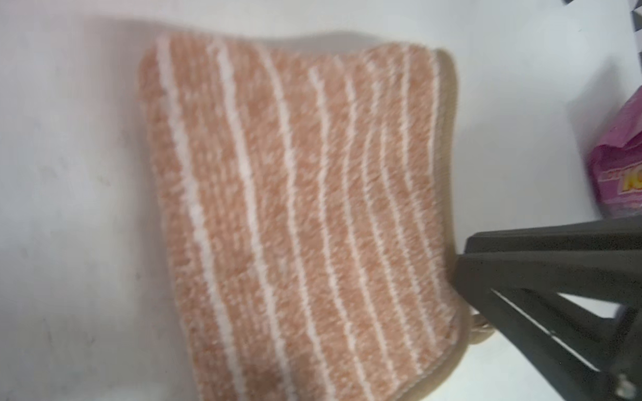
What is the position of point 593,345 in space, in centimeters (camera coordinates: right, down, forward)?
(9.6, 4.9, 13.7)

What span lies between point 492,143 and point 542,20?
5.84 inches

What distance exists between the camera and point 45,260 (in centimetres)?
8.3

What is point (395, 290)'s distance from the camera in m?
0.142

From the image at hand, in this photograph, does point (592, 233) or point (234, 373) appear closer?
point (234, 373)

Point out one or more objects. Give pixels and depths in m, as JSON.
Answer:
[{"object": "cloth", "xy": [296, 222], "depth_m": 0.114}]

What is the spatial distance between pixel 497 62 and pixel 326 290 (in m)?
0.215

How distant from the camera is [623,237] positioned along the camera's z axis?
5.08 inches

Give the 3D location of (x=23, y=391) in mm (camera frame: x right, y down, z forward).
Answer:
(-74, 45, 76)

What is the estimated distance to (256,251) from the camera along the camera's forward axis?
0.339 feet

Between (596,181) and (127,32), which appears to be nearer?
(127,32)

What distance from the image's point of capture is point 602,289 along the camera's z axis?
12.4cm

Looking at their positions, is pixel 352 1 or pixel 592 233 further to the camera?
pixel 352 1

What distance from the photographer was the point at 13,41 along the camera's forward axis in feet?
0.280

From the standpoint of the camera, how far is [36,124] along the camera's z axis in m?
0.086

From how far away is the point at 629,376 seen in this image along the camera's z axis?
0.120 metres

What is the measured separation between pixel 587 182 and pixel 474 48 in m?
0.166

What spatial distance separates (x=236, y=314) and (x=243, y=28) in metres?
0.098
